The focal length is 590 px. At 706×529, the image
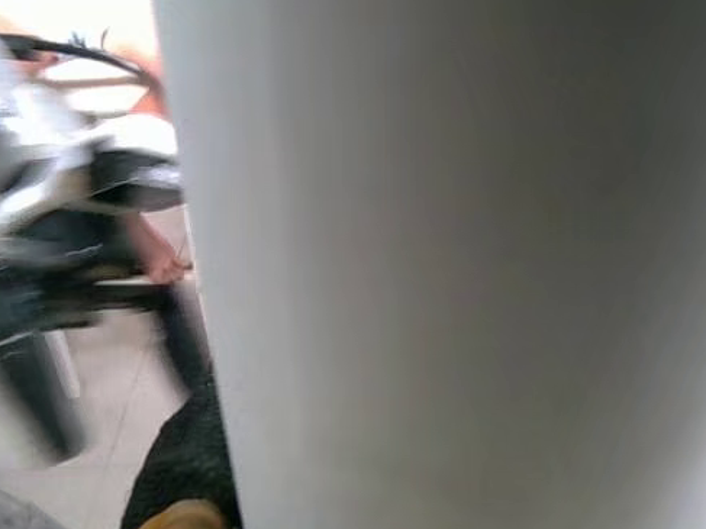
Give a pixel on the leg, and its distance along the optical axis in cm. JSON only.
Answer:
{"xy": [474, 267], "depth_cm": 4.6}

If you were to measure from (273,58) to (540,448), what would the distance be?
0.04 meters

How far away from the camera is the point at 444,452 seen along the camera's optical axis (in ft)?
0.18

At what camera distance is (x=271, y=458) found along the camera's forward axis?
0.201ft

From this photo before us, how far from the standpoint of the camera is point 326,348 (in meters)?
0.05

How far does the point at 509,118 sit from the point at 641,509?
0.138 feet

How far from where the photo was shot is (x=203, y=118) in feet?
0.17

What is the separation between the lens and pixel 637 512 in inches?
2.28

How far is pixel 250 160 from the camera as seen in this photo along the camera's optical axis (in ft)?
0.17

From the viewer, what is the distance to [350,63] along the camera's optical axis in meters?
0.04

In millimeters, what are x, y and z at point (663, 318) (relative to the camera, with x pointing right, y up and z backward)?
(25, -4, -47)

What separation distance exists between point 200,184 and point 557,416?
0.04 meters

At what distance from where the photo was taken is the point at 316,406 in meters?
0.06

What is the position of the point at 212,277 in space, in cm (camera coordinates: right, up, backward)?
(-1.4, -0.1, -5.8)

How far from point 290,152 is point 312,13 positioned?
1.1 cm
